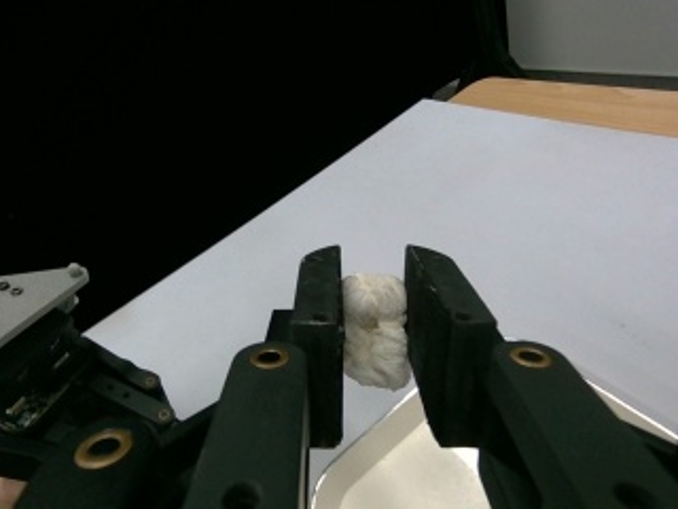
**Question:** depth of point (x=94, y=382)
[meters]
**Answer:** 0.201 m or so.

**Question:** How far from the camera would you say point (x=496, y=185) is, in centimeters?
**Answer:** Close to 40.0 cm.

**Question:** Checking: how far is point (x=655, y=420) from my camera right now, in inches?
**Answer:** Approximately 8.4 in.

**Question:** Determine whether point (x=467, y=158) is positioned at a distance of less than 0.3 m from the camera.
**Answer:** No

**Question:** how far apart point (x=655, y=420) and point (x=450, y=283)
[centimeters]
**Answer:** My estimate is 19.2 cm.

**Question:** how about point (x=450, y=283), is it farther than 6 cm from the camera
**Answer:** Yes

